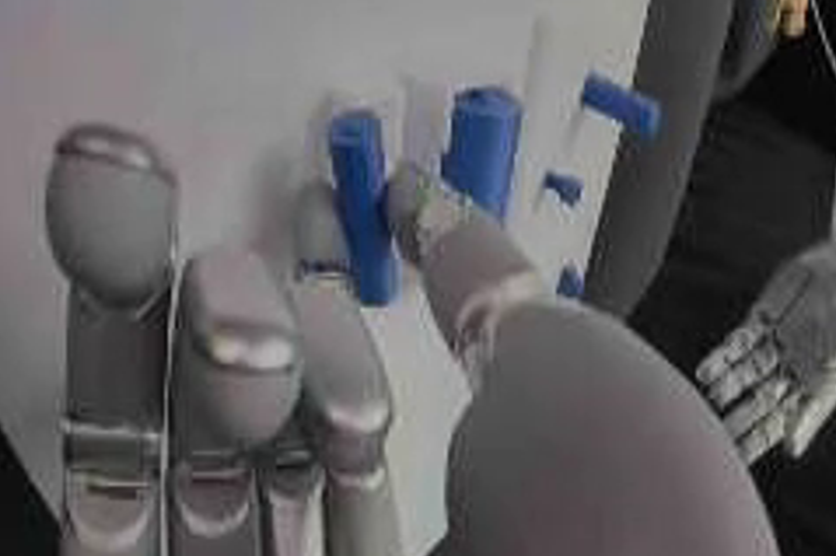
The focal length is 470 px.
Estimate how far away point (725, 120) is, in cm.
199.6
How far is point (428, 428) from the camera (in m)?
0.284
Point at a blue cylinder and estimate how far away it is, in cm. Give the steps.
Position in the image: (477, 162)
Edge pixels: (448, 146), (510, 155)
Apparent size = √((510 - 448)² + (155 - 146)²) = 63 px
Actual size ≈ 2.3 cm
Distance = focal length × actual size / apparent size = 470 × 2.3 / 63 = 17.2 cm
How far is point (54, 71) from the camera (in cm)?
8.1
